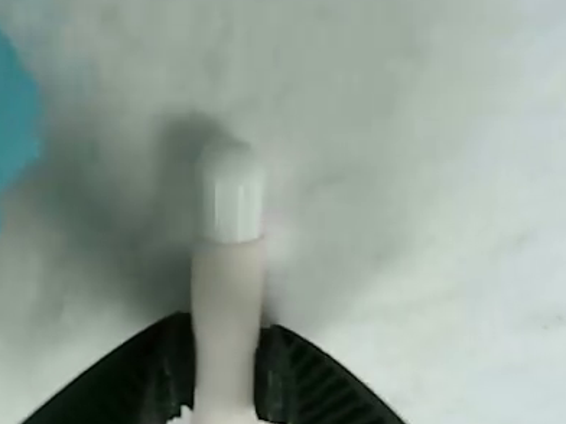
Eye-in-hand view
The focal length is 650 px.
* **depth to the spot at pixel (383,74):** 0.124 m
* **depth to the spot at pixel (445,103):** 0.127 m
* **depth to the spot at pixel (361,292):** 0.138 m
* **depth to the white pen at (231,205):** 0.123 m
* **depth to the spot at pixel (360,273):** 0.137 m
